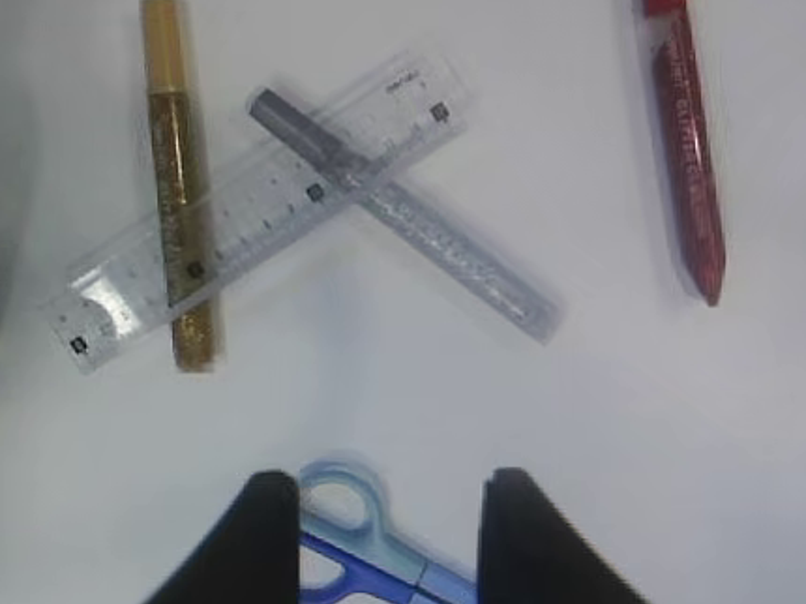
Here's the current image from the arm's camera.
Question: what's the forward distance to the scissors seen at (390, 571) from the fingertips along the tool axis
I need it in centimeters.
Answer: 17.2 cm

Question: by how far is the scissors seen at (390, 571) above or below the gripper axis in the wrist cam image
I need it in centimeters.
Answer: 13.9 cm down

Question: How much do the fingers need to go left or right to get in line with the scissors seen at (390, 571) (centimeters)?
Answer: 0.3 cm to the right

